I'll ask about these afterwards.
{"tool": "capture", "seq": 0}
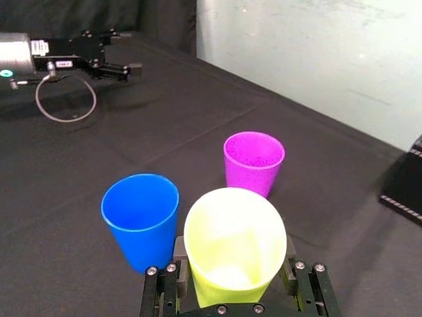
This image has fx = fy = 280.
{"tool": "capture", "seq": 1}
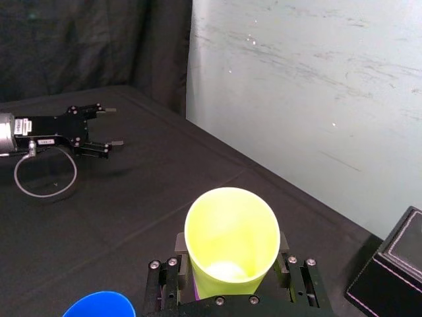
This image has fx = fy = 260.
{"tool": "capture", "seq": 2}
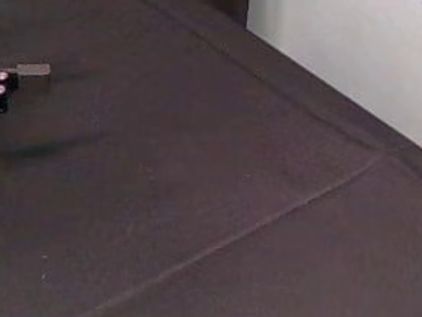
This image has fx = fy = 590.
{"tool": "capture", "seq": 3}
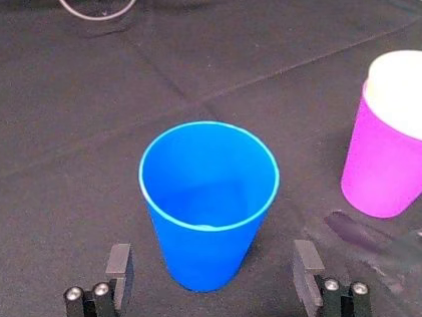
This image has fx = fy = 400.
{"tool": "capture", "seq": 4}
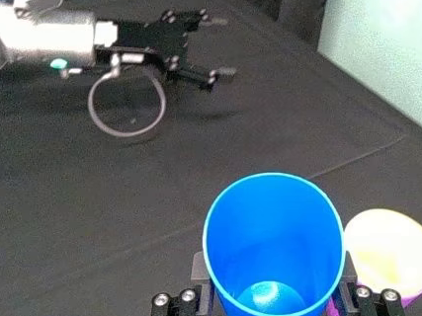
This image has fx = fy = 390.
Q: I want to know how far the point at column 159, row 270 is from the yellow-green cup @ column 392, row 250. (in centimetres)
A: Best guess: 19.3cm.
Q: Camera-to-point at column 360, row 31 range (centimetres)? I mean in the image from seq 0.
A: It's 65.8cm away.
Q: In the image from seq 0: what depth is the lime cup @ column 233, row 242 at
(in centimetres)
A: Depth: 18.7cm.
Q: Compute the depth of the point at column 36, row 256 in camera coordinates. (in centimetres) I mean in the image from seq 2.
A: It's about 36.3cm away.
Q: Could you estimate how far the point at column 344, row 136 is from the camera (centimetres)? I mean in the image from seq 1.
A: 67.9cm.
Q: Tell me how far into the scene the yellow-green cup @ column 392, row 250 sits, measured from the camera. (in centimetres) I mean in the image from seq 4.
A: Depth: 25.6cm.
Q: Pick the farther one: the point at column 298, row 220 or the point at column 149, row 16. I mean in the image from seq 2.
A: The point at column 149, row 16 is further.
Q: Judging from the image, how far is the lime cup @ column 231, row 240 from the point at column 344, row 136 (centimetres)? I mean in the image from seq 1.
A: 60.4cm or so.
